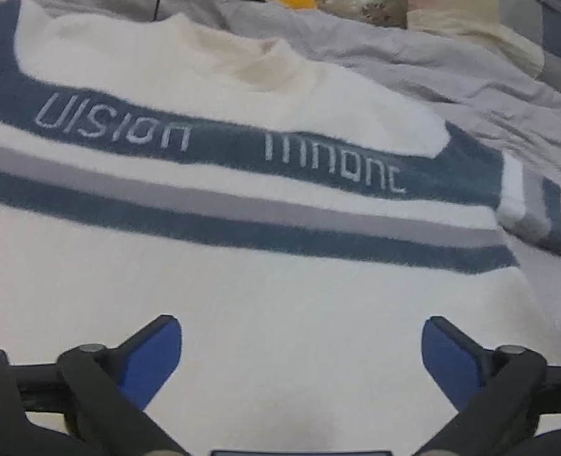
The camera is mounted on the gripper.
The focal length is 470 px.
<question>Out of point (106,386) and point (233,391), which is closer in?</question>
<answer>Weighing point (106,386) against point (233,391) for camera distance, the nearer is point (106,386).</answer>
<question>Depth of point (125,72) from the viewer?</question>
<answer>From the look of it, point (125,72) is 43.5 centimetres from the camera.</answer>
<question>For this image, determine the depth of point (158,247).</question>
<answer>The distance from the camera to point (158,247) comes out to 28.3 centimetres.</answer>
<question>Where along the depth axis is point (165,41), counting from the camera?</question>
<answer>The estimated depth of point (165,41) from the camera is 49.6 centimetres.</answer>
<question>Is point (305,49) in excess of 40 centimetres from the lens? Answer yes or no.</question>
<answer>Yes.</answer>
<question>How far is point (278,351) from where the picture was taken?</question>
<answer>The photo places point (278,351) at a depth of 25.3 centimetres.</answer>
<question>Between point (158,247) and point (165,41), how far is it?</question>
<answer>Between point (165,41) and point (158,247), the distance is 31.4 centimetres.</answer>
